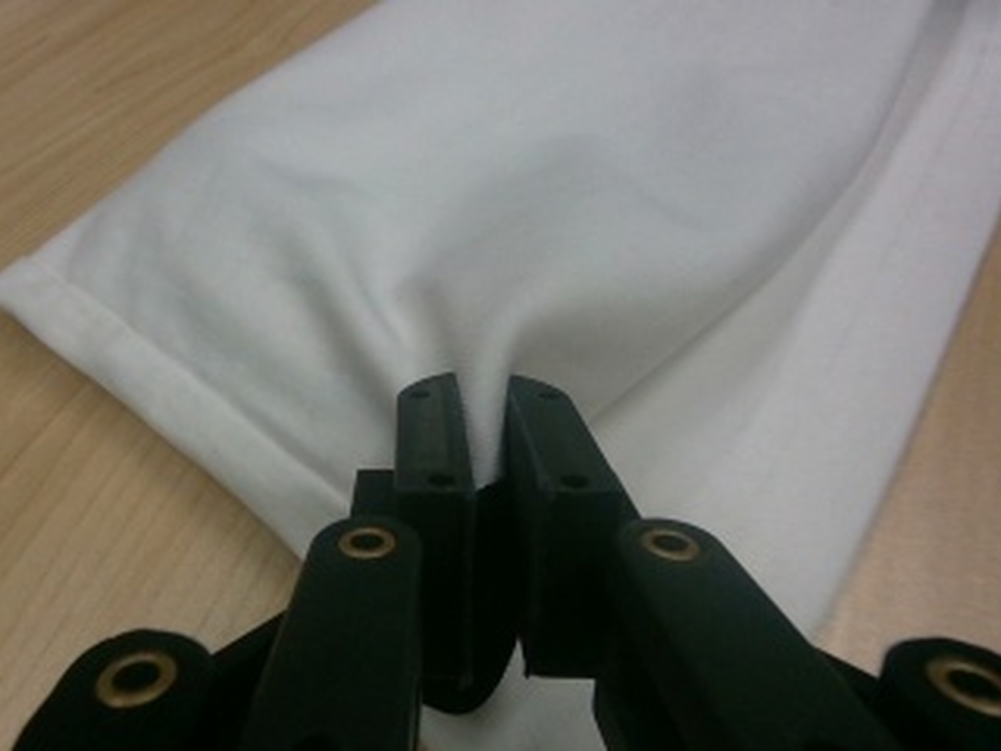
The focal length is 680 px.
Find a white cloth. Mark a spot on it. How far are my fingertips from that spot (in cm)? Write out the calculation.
Where the fingertips would meet: at (467, 421), depth ≈ 11.4 cm
White cloth: at (645, 201), depth ≈ 17.5 cm
Forward = object depth − fingertip depth = 17.5 − 11.4 = 6.1 cm
Right of the fingertips ≈ 5.1 cm
Down from the fingertips ≈ -5.3 cm
Straight-line distance = √(forward² + right² + down²) = √(6.1² + 5.1² + (-5.3)²) = 9.6 cm
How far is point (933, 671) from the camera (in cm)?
5.6
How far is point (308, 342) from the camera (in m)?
0.15
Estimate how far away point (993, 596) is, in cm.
12.0
